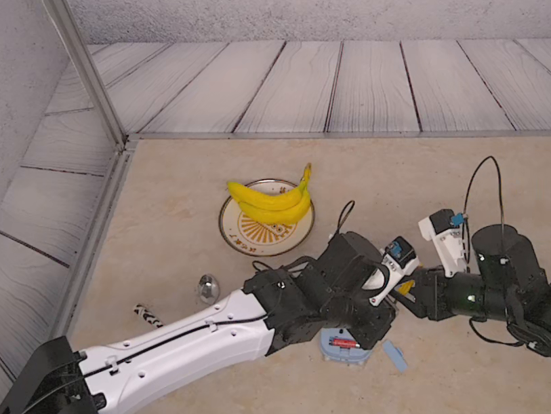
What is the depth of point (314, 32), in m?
1.065
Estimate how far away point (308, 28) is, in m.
1.058
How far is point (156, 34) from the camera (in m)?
1.067
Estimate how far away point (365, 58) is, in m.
1.112
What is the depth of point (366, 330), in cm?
68.5
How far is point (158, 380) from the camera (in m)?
0.459
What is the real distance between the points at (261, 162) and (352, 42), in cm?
34.7
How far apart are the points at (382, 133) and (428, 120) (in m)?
0.116
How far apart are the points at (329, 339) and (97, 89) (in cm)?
74.7
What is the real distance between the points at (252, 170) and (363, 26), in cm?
41.0
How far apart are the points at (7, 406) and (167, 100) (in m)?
0.841
